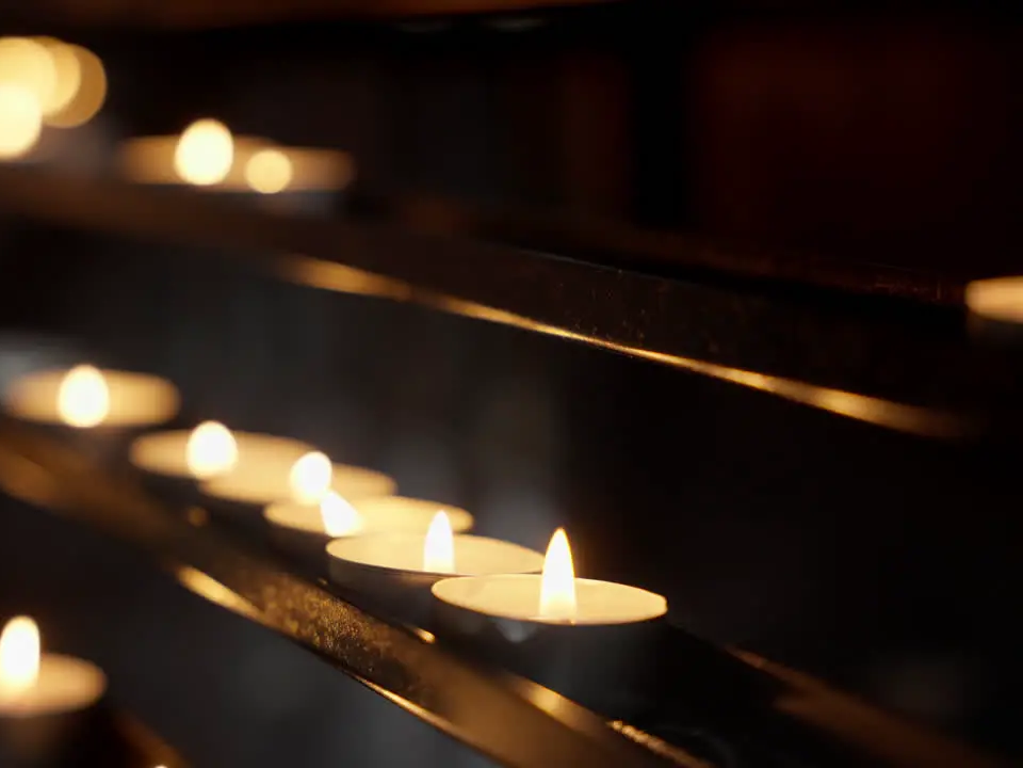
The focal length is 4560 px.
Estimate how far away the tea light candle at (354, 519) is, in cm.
85.8
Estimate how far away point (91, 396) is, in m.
1.003
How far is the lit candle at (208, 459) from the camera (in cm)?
93.0
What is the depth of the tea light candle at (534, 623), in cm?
77.6
